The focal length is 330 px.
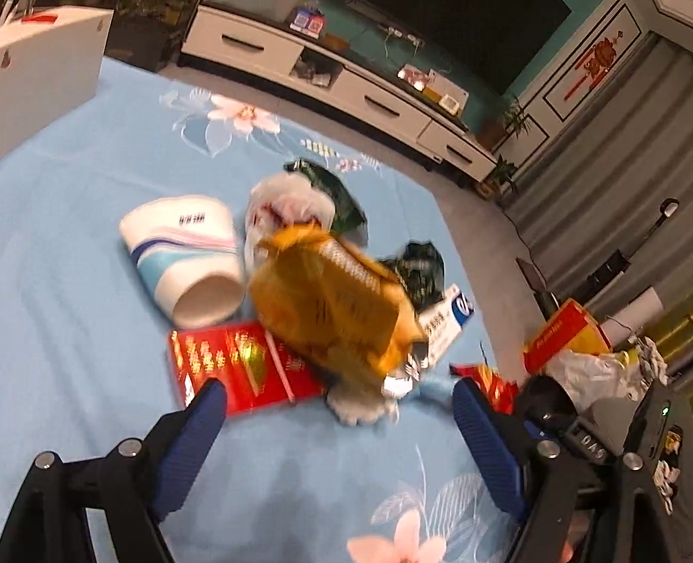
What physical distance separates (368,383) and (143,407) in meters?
0.132

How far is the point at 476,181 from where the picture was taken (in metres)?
2.201

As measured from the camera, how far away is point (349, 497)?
18.4cm

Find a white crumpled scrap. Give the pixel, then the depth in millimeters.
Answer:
(362, 411), 213 millimeters

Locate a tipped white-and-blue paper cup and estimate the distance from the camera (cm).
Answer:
(190, 255), 18.4 cm

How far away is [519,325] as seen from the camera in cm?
145.8

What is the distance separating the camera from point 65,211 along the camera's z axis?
0.615ft

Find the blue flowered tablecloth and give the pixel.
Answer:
[28, 336]

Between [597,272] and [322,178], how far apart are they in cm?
186.7

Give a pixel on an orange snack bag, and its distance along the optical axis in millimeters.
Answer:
(329, 303), 157 millimeters

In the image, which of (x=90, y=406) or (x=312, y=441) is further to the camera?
(x=312, y=441)

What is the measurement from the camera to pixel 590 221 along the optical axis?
1838mm

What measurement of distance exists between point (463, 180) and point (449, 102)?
22.94 inches

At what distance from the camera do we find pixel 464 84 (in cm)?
182.1

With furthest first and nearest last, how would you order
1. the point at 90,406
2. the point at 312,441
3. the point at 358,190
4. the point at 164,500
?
the point at 358,190, the point at 312,441, the point at 90,406, the point at 164,500

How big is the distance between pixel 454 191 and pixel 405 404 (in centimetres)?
208.5

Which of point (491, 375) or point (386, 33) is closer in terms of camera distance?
point (491, 375)

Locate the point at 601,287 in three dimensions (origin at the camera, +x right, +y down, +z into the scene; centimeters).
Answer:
(147.8, 2.0, 149.8)

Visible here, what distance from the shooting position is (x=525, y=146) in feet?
7.222

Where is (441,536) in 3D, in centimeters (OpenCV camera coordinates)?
(7.6, 19.6, 19.2)

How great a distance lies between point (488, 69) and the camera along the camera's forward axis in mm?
1686

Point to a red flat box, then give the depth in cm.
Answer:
[238,362], 18.4 cm

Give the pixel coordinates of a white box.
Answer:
(23, 77)
